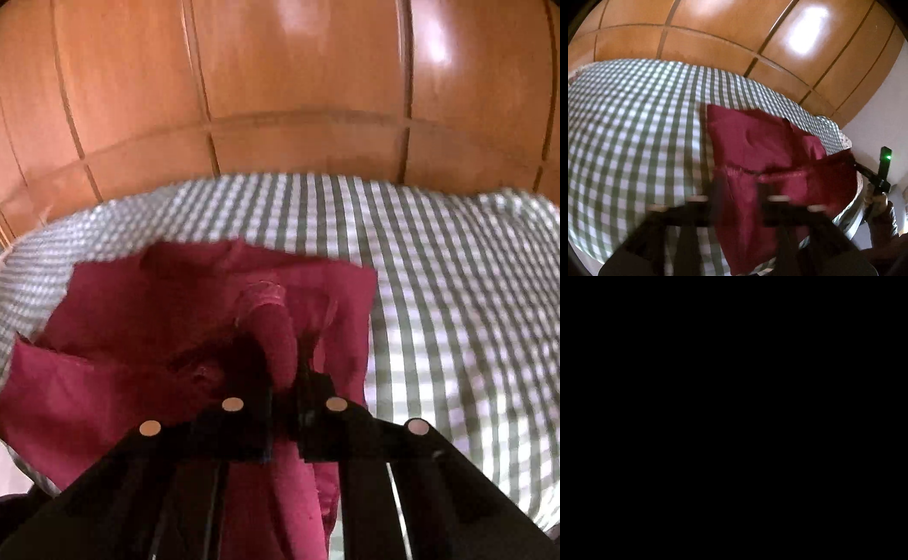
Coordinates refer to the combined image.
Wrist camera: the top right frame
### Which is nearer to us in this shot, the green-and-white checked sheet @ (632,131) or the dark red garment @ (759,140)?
The green-and-white checked sheet is closest.

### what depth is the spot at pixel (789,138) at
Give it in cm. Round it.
Depth: 36 centimetres.

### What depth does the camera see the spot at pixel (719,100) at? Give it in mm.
I'd say 348 millimetres.

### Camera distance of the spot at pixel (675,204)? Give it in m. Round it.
The depth is 0.15 metres.

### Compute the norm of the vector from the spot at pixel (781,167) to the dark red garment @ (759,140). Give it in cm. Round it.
They're about 8 centimetres apart.

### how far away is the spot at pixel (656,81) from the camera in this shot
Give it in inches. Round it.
The spot at pixel (656,81) sits about 11 inches away.

